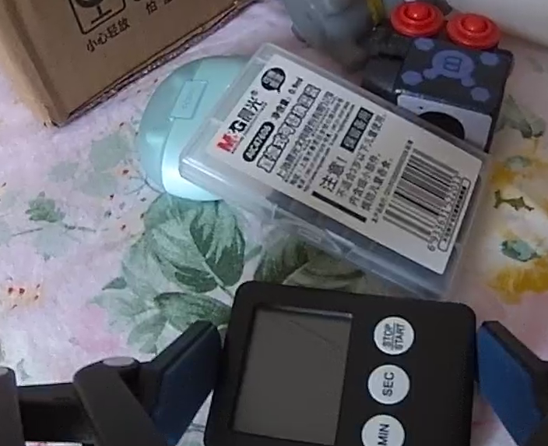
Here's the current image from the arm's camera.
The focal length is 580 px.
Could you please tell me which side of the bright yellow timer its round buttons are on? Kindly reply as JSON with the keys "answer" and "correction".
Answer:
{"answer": "The round buttons are to the right of the screen.", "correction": "The timer is black, not bright yellow."}
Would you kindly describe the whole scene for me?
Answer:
Several small items sit on a pale floral cloth, including a black digital timer, a clear plastic case with a printed label, and a rounded mint-green object. Part of a cardboard box is at the upper left, and a dark blocky item with red round parts is at the upper right. Dark gripper fingers are visible on either side of the timer.
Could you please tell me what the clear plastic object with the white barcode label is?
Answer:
A clear plastic case
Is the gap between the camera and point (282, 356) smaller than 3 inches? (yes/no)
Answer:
No.
